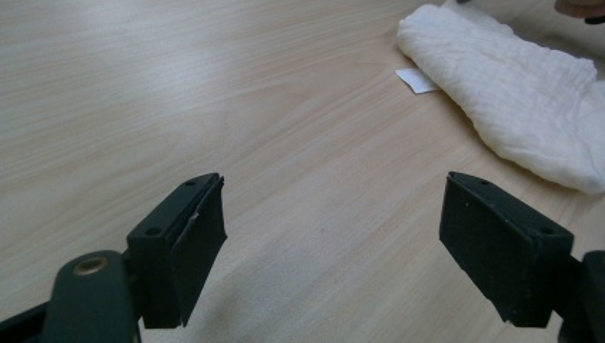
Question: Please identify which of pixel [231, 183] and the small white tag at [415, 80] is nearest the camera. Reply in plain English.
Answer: Should be pixel [231, 183].

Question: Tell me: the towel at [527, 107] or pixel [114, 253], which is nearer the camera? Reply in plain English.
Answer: Looks like pixel [114, 253].

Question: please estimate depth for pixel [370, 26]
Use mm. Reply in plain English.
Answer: The depth is 279 mm.

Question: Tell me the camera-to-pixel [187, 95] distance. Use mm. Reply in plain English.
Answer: That's 193 mm.

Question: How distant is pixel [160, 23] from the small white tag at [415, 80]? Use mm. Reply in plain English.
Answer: It comes to 201 mm.

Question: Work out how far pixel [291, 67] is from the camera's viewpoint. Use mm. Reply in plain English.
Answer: 224 mm, roughly.

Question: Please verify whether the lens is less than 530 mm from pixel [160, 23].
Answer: yes

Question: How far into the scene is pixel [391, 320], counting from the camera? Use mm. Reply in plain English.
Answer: It's roughly 129 mm from the lens.

